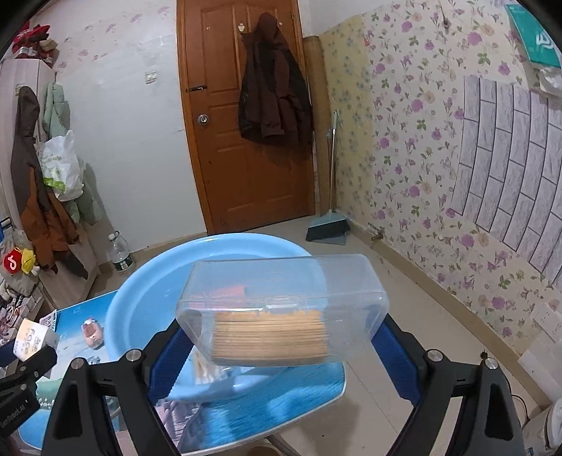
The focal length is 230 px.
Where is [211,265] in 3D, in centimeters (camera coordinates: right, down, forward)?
(-3.3, 1.7, 10.1)

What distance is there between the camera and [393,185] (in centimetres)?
110.1

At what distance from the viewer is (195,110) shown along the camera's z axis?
1.272 m

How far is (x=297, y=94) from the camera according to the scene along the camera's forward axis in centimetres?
126.8

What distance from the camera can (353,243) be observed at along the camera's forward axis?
1467 mm

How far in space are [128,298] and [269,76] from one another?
1.428m

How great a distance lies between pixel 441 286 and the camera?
0.882 m

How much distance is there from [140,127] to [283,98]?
3.115 ft

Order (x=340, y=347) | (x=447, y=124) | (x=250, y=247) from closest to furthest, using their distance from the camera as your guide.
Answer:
(x=340, y=347), (x=250, y=247), (x=447, y=124)

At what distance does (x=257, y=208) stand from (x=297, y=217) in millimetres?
370

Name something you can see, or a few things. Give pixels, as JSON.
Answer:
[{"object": "clear box", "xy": [283, 305]}]

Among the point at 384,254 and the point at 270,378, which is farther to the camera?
the point at 384,254

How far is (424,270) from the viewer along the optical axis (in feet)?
3.247

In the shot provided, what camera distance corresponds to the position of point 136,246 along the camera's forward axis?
147.2 cm

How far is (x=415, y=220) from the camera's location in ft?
3.303

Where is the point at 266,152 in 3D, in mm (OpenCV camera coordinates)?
(-107, -551, 1568)

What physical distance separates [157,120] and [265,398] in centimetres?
157.4

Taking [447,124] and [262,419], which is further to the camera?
[447,124]
